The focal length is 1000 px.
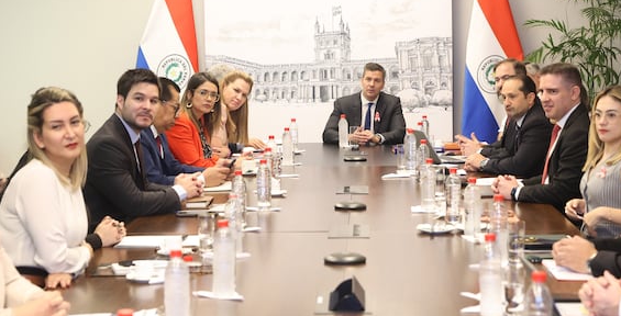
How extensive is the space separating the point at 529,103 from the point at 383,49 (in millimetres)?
2815

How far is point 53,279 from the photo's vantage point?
346 cm

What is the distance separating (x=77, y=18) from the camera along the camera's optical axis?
31.9 feet

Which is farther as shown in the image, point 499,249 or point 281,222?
point 281,222

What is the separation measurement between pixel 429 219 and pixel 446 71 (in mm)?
5136

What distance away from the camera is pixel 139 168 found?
541 centimetres

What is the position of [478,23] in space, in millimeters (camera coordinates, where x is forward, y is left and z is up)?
(9453, -1594, 1277)

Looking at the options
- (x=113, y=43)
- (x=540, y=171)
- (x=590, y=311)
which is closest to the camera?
(x=590, y=311)

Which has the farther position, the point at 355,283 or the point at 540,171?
the point at 540,171

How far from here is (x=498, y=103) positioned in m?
9.47

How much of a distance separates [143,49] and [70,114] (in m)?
5.53

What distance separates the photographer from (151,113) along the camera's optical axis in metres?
5.36

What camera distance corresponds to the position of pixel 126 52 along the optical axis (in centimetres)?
973

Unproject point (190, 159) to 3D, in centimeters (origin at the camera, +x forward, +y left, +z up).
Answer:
(714, 85, -1)

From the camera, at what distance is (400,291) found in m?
3.17

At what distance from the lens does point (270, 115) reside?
9.60m

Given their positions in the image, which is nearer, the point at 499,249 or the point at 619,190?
the point at 499,249

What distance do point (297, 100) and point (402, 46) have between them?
1.13m

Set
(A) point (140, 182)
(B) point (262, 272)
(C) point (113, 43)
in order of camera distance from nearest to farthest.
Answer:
1. (B) point (262, 272)
2. (A) point (140, 182)
3. (C) point (113, 43)

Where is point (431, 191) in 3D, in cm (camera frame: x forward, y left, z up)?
(483, -58, -16)

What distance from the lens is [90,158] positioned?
5.03 m

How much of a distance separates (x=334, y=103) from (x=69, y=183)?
5333 mm

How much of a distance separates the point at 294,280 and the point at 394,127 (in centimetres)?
565
